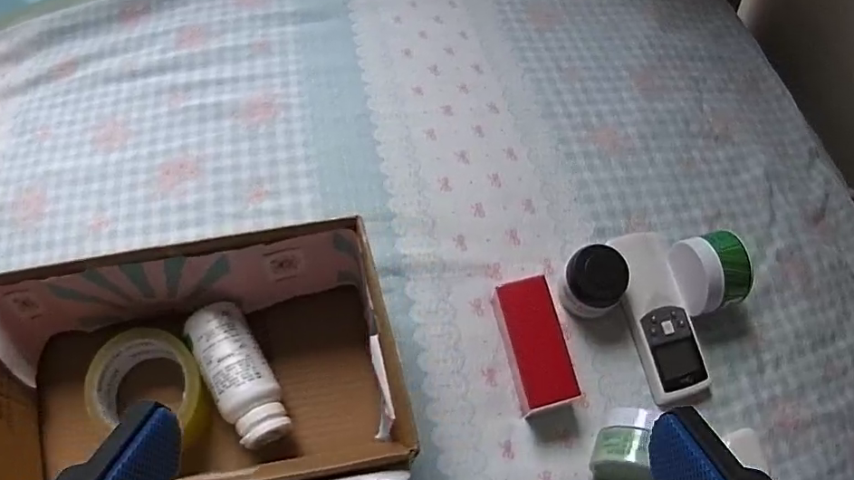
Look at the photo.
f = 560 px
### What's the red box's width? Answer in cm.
Somewhere near 4.6 centimeters.

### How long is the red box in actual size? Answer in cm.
Roughly 10.4 centimeters.

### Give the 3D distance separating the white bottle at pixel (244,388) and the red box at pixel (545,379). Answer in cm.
About 22.2 centimeters apart.

